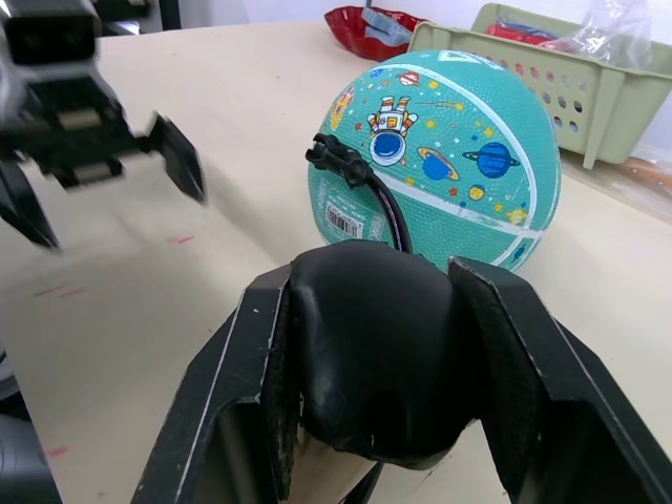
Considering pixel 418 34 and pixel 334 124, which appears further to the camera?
pixel 418 34

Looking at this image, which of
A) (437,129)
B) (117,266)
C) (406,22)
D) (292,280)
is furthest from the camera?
(406,22)

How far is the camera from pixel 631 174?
19.56 inches

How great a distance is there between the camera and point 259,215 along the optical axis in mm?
361

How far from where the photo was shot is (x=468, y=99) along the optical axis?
0.232 metres

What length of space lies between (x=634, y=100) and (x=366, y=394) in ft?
1.736

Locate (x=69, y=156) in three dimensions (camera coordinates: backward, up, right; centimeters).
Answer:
(-25.0, 5.7, -16.5)

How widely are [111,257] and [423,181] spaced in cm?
23.3

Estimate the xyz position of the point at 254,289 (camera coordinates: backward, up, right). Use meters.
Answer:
(-0.079, -0.008, -0.016)

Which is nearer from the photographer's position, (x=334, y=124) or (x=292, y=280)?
(x=292, y=280)

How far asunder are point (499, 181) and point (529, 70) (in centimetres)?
34.2

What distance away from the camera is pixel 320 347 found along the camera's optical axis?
0.230 ft

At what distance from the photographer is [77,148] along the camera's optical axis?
0.252 metres

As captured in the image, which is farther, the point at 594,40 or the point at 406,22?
the point at 406,22

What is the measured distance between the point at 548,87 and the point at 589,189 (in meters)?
0.131

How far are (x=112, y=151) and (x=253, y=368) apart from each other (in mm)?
262

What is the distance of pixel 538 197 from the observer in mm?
245

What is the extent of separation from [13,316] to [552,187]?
1.162 feet

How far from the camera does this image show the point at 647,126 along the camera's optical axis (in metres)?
0.458

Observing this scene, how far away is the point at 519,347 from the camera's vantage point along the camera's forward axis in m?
0.063

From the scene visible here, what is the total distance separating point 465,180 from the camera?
231mm

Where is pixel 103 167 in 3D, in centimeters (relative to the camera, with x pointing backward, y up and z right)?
(-27.0, 5.4, -15.5)

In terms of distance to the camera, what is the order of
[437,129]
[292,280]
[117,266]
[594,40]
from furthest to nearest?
[594,40]
[117,266]
[437,129]
[292,280]
